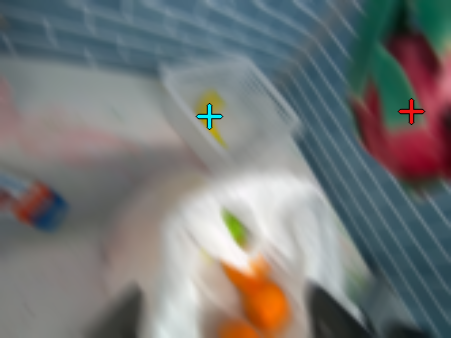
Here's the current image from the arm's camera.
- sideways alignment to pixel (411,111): right: 13.5 cm
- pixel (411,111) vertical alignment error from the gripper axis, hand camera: up: 6.9 cm
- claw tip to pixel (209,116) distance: 43.4 cm
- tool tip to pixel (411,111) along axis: 8.1 cm
